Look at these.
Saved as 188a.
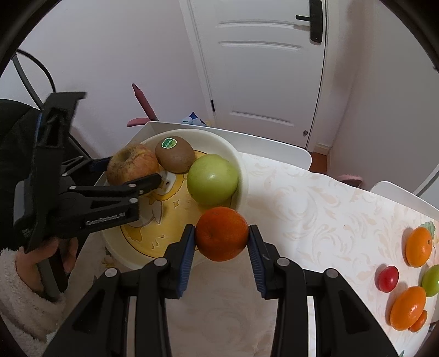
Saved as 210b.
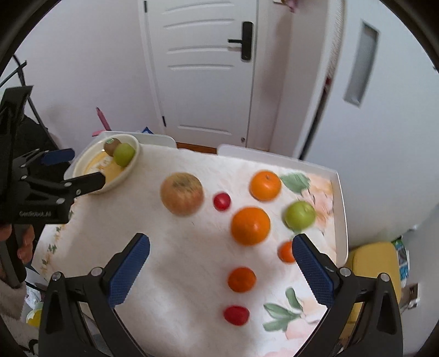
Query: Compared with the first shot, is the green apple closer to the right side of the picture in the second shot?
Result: yes
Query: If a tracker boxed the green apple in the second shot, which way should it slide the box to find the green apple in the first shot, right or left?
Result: left
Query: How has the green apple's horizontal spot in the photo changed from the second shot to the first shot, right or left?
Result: left
